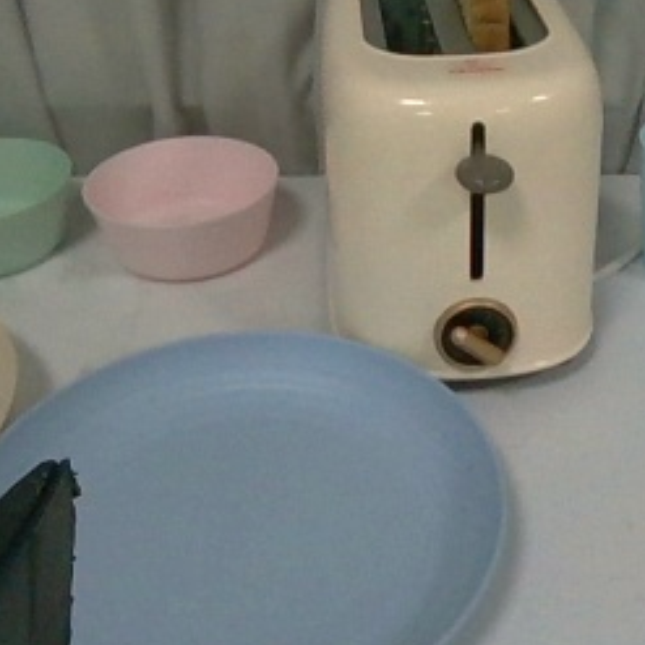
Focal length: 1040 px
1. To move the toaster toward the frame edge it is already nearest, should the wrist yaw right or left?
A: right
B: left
B
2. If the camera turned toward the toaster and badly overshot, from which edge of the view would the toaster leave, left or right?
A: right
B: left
B
